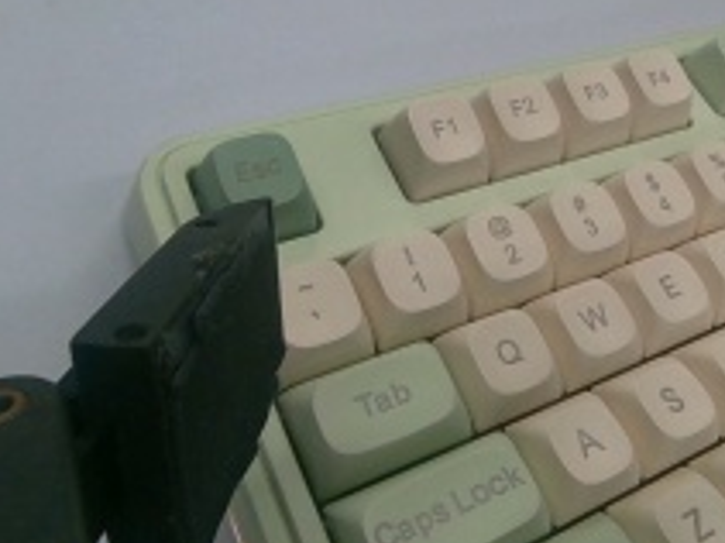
- the spot at pixel (118, 180) distance from viewpoint: 17.7 cm
- farthest of the spot at pixel (376, 32) and the spot at pixel (400, 534): The spot at pixel (376, 32)
- the spot at pixel (400, 534) distance from the spot at pixel (139, 49): 14.9 cm
- the spot at pixel (520, 176) depth estimate: 15.3 cm
- greater camera distance (the spot at pixel (465, 386), the spot at pixel (139, 49)): The spot at pixel (139, 49)
- camera range to the spot at pixel (310, 403): 11.6 cm
- the spot at pixel (310, 403) ↔ the spot at pixel (465, 386) distance: 2.6 cm
- the spot at pixel (520, 176) → the spot at pixel (376, 32) length: 8.7 cm
